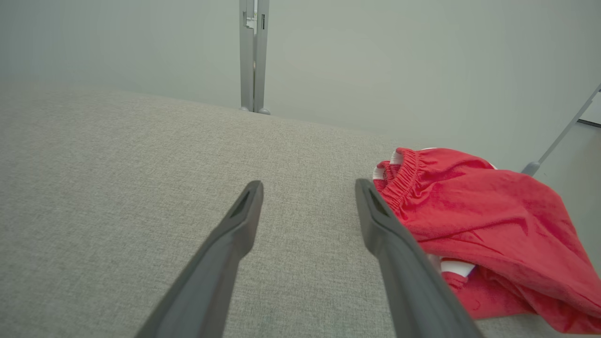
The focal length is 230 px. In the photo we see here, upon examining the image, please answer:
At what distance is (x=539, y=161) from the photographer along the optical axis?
0.740 m

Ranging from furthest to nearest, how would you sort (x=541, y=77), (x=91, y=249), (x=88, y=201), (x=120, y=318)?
(x=541, y=77)
(x=88, y=201)
(x=91, y=249)
(x=120, y=318)

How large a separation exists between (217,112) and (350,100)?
1.451 ft

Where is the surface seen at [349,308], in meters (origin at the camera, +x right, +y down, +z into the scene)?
(0.037, 0.103, 0.170)

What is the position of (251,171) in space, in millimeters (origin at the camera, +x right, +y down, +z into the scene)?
(-57, 3, 270)

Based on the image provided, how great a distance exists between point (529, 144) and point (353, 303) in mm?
904

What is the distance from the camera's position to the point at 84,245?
174mm

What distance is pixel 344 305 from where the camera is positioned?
171mm

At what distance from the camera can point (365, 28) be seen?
1.958 ft

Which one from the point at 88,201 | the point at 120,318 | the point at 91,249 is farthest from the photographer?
the point at 88,201

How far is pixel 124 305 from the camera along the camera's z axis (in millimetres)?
149

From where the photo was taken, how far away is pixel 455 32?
575 millimetres

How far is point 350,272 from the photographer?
0.627ft

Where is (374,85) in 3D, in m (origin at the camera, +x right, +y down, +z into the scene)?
(0.218, -0.244, 0.675)

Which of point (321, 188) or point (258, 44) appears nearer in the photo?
point (321, 188)

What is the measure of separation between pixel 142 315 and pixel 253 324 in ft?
0.238

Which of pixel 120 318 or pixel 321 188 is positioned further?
pixel 321 188

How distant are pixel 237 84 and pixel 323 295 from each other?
67.7 centimetres

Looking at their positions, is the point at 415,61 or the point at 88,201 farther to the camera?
the point at 415,61

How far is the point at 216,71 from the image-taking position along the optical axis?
2.271 feet

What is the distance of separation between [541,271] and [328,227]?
0.159 meters

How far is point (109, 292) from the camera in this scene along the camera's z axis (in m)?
0.154
